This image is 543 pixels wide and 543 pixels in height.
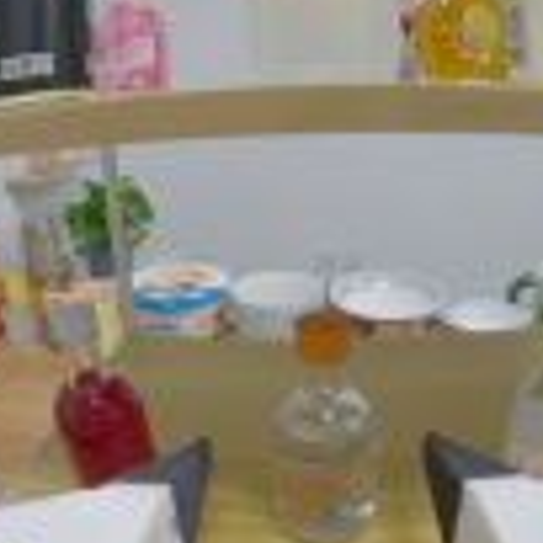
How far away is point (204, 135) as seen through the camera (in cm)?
10.1

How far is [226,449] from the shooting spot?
0.750 feet

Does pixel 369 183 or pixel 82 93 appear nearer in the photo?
pixel 82 93

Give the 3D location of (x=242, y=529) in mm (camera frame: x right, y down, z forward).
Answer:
(-14, 112, 178)

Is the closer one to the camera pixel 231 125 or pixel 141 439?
pixel 231 125

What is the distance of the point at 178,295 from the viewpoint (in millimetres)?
553

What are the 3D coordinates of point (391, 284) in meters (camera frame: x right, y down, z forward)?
(0.163, 0.020, 0.622)

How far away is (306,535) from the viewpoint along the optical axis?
0.532 ft

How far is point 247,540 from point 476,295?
2.102 meters

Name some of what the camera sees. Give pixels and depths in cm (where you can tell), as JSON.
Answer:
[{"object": "wooden counter", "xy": [215, 380], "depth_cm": 29.2}, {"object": "small clear bottle", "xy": [322, 471]}, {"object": "small red bottle", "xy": [103, 423], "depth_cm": 16.2}, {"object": "amber bottle", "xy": [460, 13], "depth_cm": 19.4}, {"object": "pink bottle", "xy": [130, 23], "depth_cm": 21.1}, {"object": "wooden shelf", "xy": [375, 114], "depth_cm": 9.5}]

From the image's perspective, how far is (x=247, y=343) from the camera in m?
0.335

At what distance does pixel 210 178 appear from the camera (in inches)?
77.72

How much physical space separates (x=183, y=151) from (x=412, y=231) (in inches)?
41.69

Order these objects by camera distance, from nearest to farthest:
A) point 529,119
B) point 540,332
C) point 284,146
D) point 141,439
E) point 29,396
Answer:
point 529,119 → point 141,439 → point 540,332 → point 29,396 → point 284,146

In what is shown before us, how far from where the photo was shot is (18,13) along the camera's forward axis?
0.350 ft

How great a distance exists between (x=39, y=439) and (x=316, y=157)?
1.658 meters

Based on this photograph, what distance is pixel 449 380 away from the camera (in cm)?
27.0

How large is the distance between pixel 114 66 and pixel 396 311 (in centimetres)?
45.4
